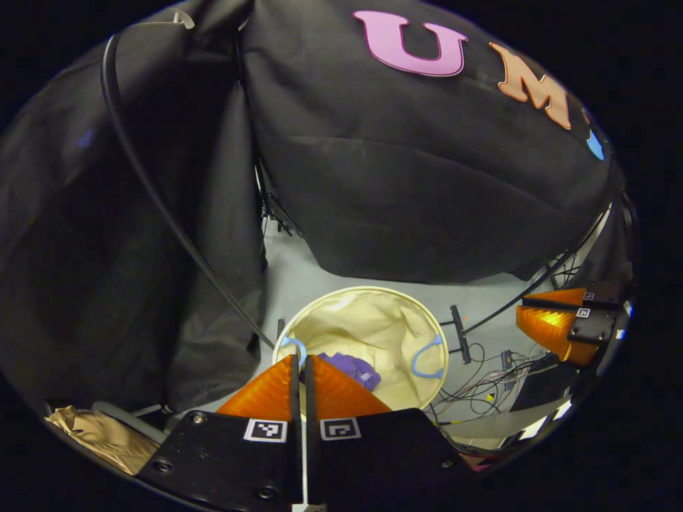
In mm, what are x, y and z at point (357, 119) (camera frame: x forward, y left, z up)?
(456, -57, 372)

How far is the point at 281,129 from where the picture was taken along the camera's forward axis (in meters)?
0.484

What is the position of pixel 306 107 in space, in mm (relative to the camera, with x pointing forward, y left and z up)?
(442, 64, 417)

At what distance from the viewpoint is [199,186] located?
0.445 m

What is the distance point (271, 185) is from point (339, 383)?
0.639m

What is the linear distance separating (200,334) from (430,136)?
951 millimetres

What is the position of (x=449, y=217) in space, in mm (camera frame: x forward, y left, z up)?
(629, -332, 131)

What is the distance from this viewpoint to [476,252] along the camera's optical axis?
0.683 m

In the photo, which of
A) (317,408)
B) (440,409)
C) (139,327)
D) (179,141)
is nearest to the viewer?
(317,408)

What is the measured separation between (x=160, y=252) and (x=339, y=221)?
0.493m

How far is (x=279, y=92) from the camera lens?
41.4cm

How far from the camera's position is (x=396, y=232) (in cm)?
67.5

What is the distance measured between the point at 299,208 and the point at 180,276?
0.406m

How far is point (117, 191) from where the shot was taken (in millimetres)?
228

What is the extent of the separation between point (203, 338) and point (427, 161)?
2.973 ft

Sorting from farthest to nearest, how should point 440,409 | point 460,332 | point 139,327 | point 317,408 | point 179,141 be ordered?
point 460,332, point 440,409, point 139,327, point 179,141, point 317,408

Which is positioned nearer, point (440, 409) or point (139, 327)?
point (139, 327)

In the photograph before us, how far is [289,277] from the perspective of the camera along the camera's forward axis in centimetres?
80.5

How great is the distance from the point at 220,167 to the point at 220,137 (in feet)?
0.302

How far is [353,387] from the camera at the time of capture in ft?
0.333

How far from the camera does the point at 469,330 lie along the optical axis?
710mm

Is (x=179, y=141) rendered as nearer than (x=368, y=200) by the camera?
Yes

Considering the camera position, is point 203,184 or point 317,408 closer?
point 317,408
